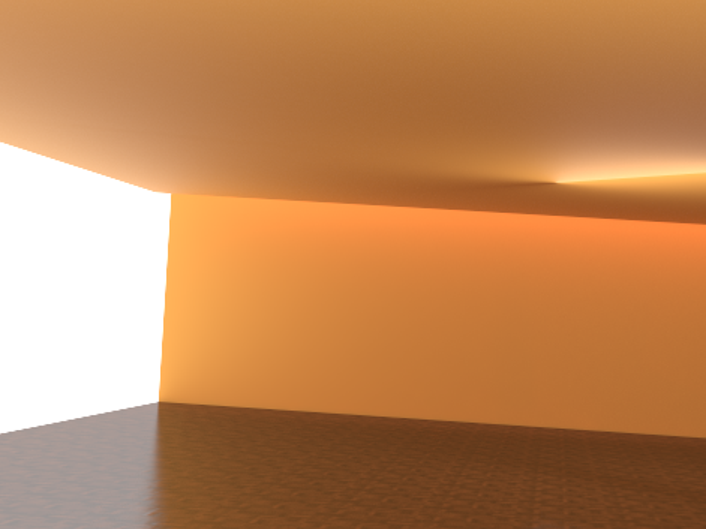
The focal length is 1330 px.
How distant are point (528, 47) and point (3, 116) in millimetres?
3484

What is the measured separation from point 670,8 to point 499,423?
7693mm

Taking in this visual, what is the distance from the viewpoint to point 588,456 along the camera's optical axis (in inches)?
340

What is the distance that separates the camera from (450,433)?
976 centimetres

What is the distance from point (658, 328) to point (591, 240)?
3.00 ft

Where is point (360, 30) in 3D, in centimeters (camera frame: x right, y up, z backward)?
(3, 70, -406)

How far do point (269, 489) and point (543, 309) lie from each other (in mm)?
4999

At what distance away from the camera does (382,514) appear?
5687mm

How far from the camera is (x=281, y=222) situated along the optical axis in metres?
11.2

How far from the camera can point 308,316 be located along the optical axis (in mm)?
11157

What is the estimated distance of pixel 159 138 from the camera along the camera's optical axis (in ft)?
23.7

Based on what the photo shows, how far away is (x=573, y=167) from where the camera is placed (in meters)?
7.12

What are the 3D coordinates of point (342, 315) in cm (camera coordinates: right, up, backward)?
(-8, -43, -1111)

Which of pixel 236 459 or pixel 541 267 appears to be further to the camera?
pixel 541 267

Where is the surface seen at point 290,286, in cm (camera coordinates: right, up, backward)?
(-52, -19, -1119)

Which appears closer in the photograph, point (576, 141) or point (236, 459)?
point (576, 141)

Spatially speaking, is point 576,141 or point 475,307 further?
point 475,307

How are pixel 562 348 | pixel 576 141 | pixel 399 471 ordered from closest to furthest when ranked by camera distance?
pixel 576 141, pixel 399 471, pixel 562 348

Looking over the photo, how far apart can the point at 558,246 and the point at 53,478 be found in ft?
18.4

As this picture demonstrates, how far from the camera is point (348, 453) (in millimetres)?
8067

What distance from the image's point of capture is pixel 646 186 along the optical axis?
7.82m

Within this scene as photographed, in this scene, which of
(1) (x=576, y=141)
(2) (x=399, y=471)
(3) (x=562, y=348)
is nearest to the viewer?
(1) (x=576, y=141)

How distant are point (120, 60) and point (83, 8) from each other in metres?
0.85
